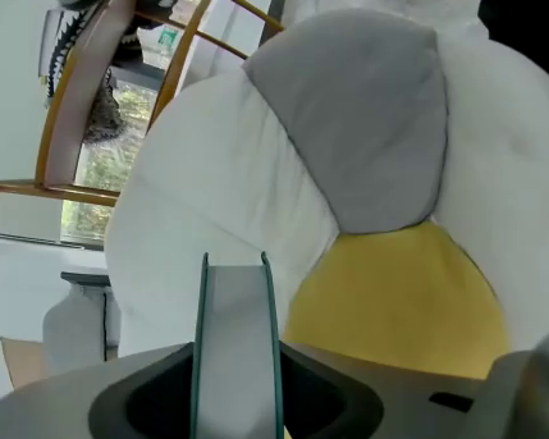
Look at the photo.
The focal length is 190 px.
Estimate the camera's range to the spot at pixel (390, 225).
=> 25.9 cm
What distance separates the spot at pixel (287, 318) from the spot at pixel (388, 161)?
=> 28.8 cm
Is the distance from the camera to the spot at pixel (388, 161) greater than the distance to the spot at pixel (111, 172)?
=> no
